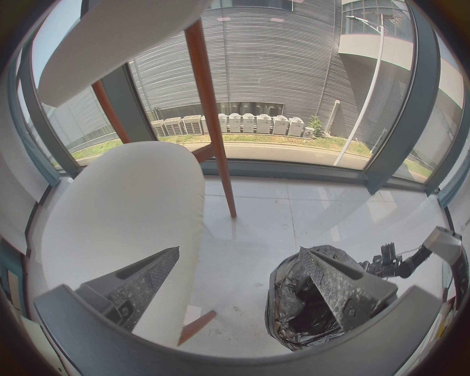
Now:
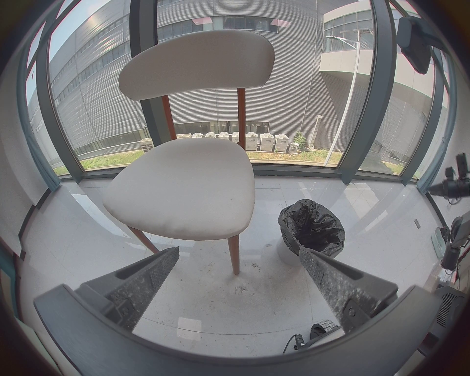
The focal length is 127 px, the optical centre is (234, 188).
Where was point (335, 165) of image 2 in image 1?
[360, 166]
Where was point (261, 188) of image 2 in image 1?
[262, 197]
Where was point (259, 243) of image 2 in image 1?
[246, 281]
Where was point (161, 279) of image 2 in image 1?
on the gripper
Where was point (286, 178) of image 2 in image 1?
[297, 182]
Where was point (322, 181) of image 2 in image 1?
[344, 189]
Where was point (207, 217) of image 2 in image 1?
out of view
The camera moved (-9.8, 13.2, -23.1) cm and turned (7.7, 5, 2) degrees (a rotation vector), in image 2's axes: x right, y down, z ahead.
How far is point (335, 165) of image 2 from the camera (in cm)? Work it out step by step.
Match in image 1: (360, 166)
Lens distortion: too large to triangulate
Depth ≈ 98.9 cm
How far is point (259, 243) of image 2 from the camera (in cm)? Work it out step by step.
Match in image 1: (246, 281)
Lens distortion: too large to triangulate
Depth ≈ 60.4 cm
